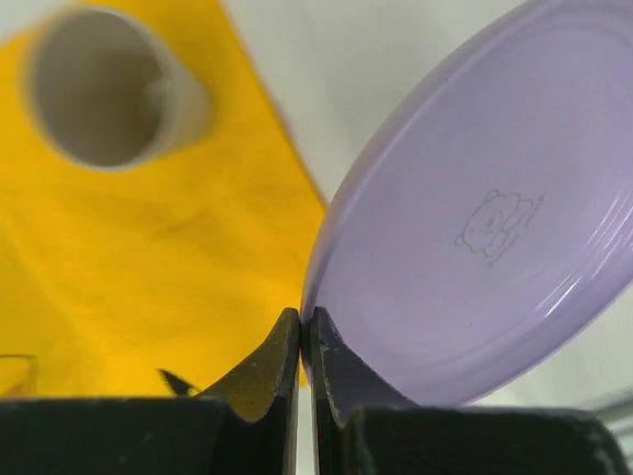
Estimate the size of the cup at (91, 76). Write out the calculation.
Actual size: about 9.3 cm
Endpoints: (48, 28), (161, 154)
Apparent size = sqrt((161 - 48)^2 + (154 - 28)^2) = 169 px
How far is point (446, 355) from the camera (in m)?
0.21
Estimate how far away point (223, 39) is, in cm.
33.9
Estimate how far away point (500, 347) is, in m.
0.22
